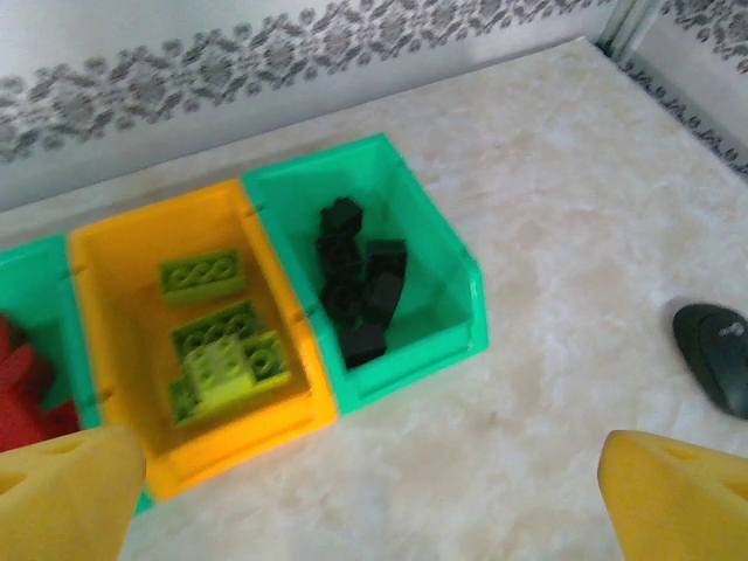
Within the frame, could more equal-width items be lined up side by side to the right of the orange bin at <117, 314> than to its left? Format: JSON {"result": "yes"}
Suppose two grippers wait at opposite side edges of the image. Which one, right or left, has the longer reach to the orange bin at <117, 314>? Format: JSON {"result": "right"}
